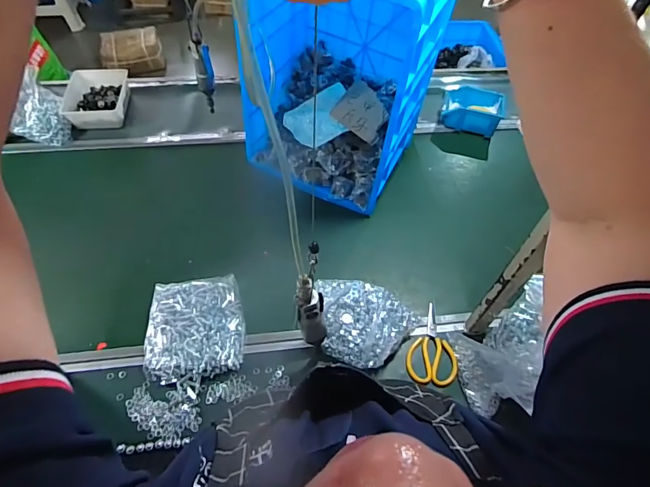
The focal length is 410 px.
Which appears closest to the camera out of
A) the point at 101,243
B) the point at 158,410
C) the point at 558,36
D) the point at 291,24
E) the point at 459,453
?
the point at 558,36

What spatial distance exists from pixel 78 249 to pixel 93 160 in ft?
0.823

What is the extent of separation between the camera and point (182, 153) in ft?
4.090

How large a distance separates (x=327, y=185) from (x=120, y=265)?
0.645m

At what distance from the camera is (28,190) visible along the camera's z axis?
3.642ft

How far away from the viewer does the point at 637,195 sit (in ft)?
0.756

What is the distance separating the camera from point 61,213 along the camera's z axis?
45.33 inches

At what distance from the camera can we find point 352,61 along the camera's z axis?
1.099 m

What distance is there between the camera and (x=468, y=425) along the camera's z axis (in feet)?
1.020

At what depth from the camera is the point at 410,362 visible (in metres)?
0.884

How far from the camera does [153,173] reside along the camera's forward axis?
1.247 m

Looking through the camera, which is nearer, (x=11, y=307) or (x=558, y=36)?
(x=11, y=307)

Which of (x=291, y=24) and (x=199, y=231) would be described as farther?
(x=199, y=231)

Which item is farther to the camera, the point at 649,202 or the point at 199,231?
the point at 199,231

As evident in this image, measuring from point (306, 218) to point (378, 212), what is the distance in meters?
0.195

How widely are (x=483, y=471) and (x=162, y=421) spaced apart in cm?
71.8

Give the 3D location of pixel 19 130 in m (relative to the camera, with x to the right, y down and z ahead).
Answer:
(-0.814, -0.303, 1.140)

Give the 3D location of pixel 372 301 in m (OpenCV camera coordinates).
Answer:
(0.103, 0.126, 0.893)

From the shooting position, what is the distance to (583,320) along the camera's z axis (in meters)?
0.239

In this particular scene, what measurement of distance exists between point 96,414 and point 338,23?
3.332 feet

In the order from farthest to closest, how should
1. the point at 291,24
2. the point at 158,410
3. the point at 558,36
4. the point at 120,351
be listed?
the point at 291,24, the point at 120,351, the point at 158,410, the point at 558,36

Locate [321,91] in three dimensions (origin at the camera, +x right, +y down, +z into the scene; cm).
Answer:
(-0.8, -39.6, 108.0)

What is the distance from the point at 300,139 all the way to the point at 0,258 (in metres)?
0.918
